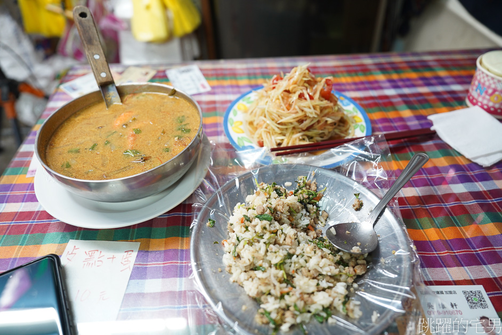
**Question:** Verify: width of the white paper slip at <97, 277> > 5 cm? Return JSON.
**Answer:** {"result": true}

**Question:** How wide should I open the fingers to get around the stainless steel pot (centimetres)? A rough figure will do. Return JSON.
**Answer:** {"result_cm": 17}

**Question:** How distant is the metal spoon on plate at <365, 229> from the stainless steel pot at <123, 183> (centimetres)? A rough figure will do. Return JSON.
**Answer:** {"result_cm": 25}

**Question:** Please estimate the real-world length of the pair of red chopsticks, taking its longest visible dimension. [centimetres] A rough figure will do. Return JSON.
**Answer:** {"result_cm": 22}

